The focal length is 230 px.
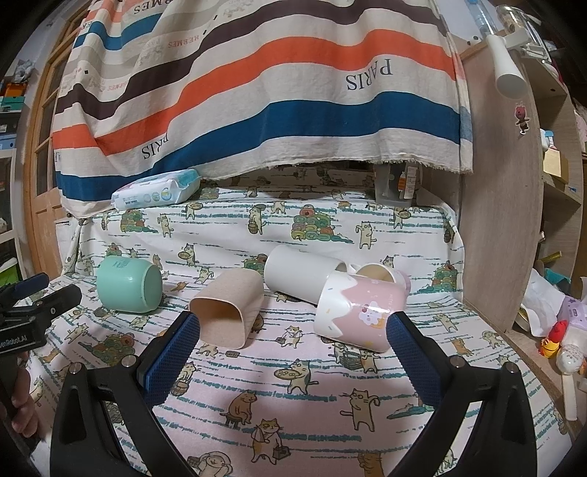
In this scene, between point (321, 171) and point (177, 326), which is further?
point (321, 171)

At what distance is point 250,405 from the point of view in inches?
6.52

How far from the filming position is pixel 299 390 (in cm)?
18.5

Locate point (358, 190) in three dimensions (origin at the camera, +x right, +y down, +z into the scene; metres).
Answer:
(0.147, -0.128, 0.484)

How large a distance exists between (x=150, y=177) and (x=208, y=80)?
0.268m

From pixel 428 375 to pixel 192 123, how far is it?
1.769ft

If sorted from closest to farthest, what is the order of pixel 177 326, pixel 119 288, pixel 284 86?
pixel 177 326, pixel 119 288, pixel 284 86

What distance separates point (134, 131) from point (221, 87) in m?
0.256

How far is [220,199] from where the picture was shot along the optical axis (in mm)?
458

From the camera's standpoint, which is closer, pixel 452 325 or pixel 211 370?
pixel 211 370

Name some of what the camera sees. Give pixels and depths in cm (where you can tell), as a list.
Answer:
- pink-and-white cup (361, 312): 21.6 cm
- beige square cup (229, 306)
- white cup (301, 273): 33.2 cm
- mint green cup (129, 284): 25.5 cm

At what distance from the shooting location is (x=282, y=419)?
5.96 inches

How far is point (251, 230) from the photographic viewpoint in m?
0.405

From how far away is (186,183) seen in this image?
430 millimetres

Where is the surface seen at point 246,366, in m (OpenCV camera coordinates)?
(-0.051, 0.129, 0.216)

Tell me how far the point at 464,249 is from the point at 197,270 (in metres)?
0.546

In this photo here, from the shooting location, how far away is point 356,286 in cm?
23.5

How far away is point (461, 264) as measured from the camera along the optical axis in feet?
1.171
